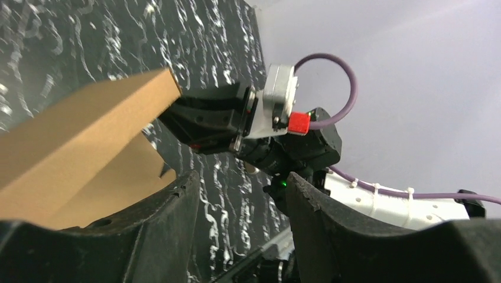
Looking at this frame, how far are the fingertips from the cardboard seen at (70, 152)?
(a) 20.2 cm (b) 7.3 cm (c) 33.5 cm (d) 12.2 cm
d
